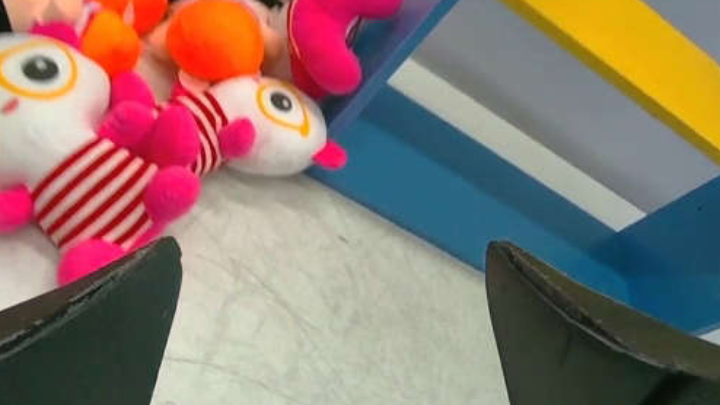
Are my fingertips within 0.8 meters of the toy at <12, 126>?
yes
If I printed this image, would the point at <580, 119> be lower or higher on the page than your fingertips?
higher
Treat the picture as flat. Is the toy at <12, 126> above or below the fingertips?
above
